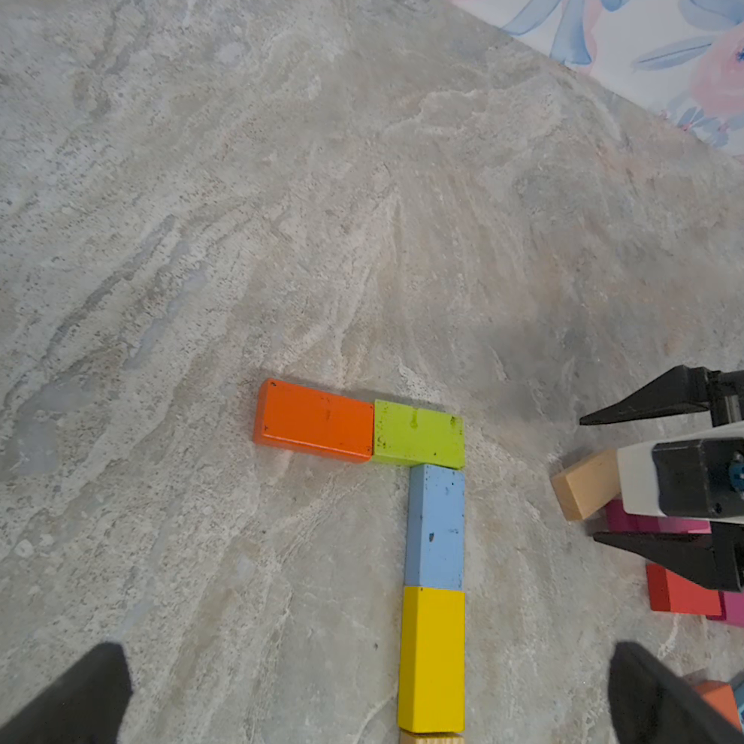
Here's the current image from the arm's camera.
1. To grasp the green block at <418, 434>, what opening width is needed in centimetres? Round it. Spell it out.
Three centimetres.
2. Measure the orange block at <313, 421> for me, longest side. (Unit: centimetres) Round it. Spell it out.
Six centimetres.
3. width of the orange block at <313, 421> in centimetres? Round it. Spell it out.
Three centimetres.
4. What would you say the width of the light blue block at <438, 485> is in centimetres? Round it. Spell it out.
Three centimetres.
